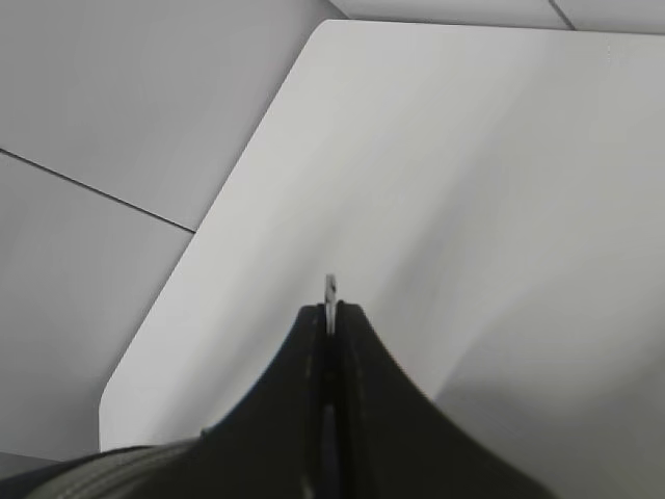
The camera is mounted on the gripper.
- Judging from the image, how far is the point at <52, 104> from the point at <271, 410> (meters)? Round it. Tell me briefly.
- That's roughly 0.60 meters.
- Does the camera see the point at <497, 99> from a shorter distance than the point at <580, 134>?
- No
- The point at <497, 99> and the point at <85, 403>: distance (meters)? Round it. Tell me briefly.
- It's about 0.68 meters.
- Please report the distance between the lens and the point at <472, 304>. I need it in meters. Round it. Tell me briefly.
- Maybe 0.30 meters.
